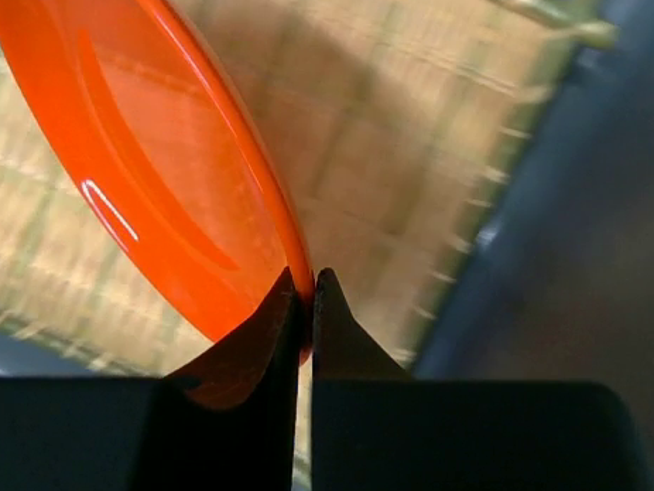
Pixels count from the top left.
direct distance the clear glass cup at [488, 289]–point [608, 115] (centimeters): No clear glass cup visible
mat (x, y): [434, 111]
lens-to-point [619, 268] distance (centimeters): 22
